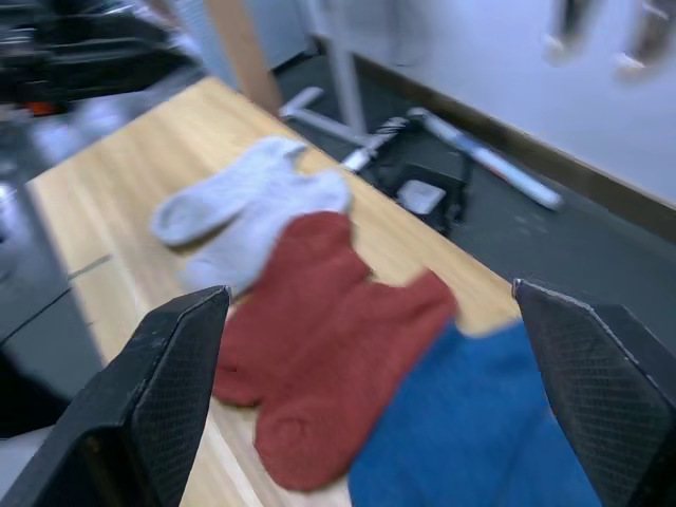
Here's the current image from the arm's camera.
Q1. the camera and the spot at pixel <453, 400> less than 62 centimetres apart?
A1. yes

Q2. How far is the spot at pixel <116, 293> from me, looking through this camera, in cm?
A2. Around 40 centimetres.

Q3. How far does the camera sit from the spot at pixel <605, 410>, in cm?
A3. Around 7 centimetres.

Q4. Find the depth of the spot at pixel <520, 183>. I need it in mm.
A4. Close to 1178 millimetres.

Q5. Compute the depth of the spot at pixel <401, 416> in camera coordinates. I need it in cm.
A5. It's roughly 28 centimetres from the lens.

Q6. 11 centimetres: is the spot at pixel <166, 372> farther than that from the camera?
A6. no

